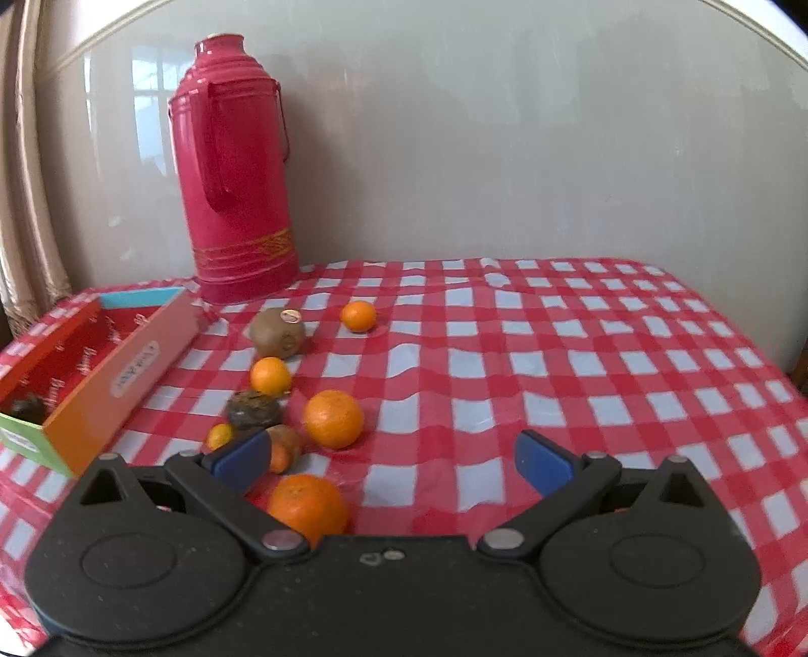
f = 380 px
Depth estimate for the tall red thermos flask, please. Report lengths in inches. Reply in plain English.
The tall red thermos flask appears at a camera distance of 13.7 inches.
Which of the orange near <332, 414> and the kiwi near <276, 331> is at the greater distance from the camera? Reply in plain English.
Between the orange near <332, 414> and the kiwi near <276, 331>, the more distant from the lens is the kiwi.
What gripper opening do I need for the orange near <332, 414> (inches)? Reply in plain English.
The true width of the orange near <332, 414> is 1.5 inches.
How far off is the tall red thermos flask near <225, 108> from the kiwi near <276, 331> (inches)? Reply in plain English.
From the kiwi near <276, 331> to the tall red thermos flask near <225, 108> it is 11.1 inches.
